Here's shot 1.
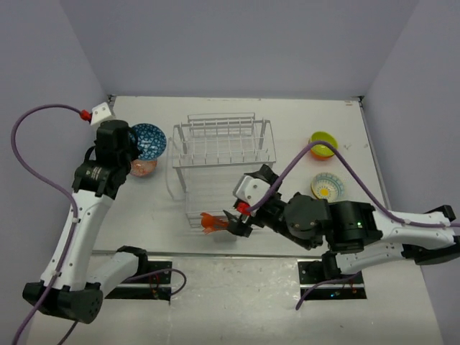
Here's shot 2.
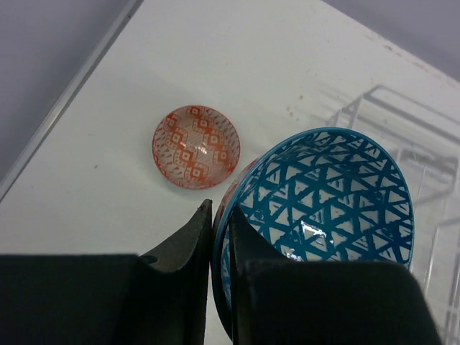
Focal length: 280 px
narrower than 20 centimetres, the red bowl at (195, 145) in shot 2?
yes

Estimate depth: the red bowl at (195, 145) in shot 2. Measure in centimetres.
42

